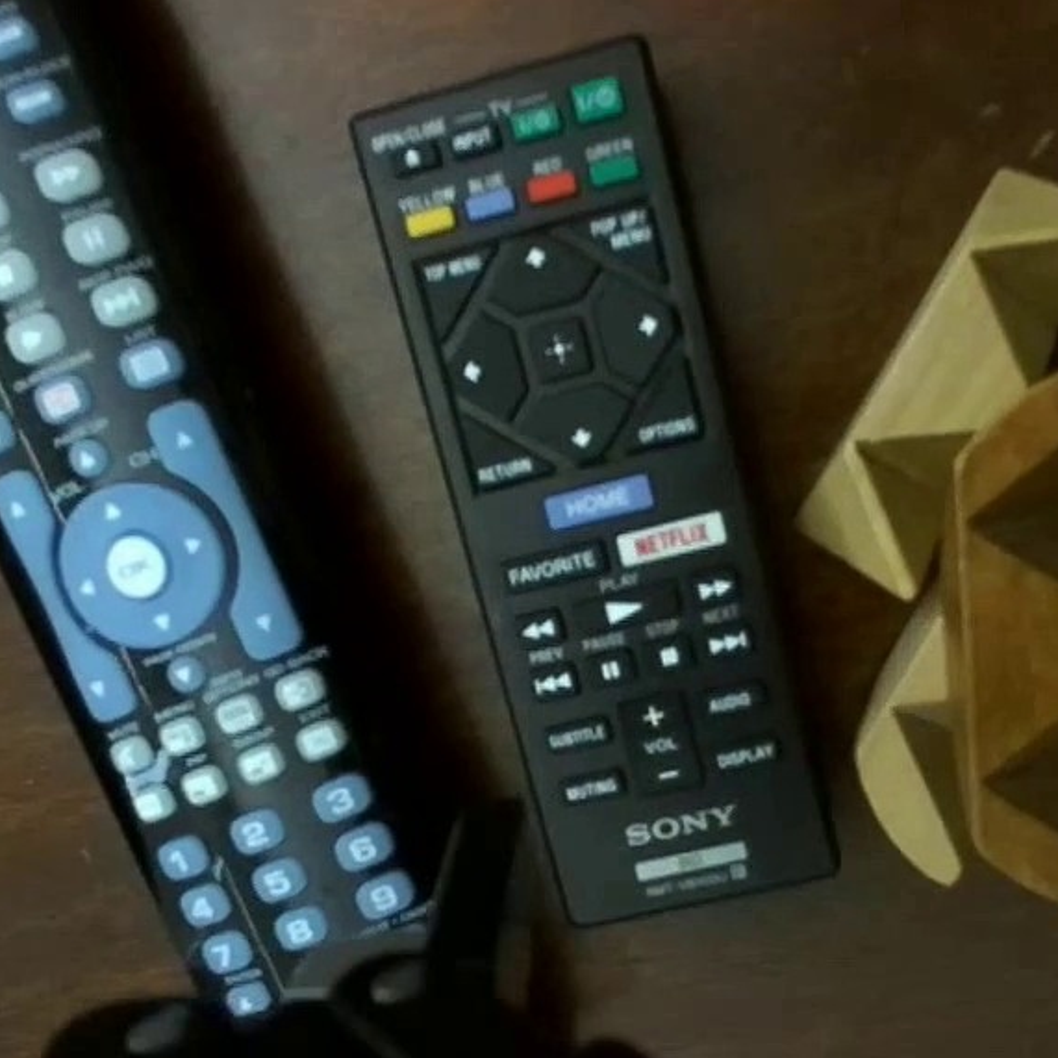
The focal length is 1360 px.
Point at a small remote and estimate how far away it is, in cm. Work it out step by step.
Pixel: (593, 490)
Opposite edges: (495, 75), (689, 901)
Size in pixels = sqrt((689 - 495)^2 + (901 - 75)^2) = 848 px
Actual size: about 12.7 cm
Distance from the camera = focal length * actual size / size in pixels = 1360 * 12.7 / 848 = 20.4 cm
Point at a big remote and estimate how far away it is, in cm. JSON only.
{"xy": [136, 567], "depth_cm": 20.3}
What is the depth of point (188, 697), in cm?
20.9
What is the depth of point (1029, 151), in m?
0.208
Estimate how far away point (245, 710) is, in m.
0.207
